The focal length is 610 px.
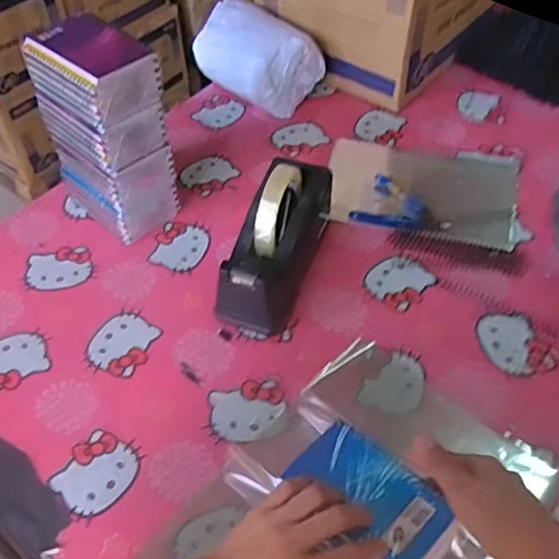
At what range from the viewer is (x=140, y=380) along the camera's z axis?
0.66 meters

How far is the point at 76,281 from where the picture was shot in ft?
2.50

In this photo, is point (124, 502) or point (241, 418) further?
point (241, 418)

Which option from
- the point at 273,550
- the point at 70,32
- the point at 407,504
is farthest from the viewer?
the point at 70,32

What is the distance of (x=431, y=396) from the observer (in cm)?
64.5

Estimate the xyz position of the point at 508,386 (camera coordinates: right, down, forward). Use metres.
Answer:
(0.243, 0.114, 0.652)

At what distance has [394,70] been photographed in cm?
93.5

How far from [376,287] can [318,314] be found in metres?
0.08

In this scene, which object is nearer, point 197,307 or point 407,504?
point 407,504

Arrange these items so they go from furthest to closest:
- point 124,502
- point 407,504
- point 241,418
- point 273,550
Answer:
point 241,418 > point 124,502 > point 407,504 > point 273,550

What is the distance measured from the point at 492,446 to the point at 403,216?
1.094 ft

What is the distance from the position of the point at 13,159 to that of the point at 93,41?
1.55 meters

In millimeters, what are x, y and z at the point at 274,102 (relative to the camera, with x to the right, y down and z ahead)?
(-9, -269, 937)

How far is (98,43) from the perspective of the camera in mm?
691

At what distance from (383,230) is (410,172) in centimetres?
13.1

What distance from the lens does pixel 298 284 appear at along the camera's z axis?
2.412 ft

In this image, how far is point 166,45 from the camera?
2.39 m

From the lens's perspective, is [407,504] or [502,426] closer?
[407,504]

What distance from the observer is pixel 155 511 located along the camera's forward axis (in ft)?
1.85

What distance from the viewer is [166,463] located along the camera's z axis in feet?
1.96

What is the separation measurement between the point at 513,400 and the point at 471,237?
23.6cm

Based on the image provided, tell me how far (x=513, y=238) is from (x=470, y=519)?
1.533ft

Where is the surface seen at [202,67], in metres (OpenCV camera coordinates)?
(-0.128, -0.355, 1.031)
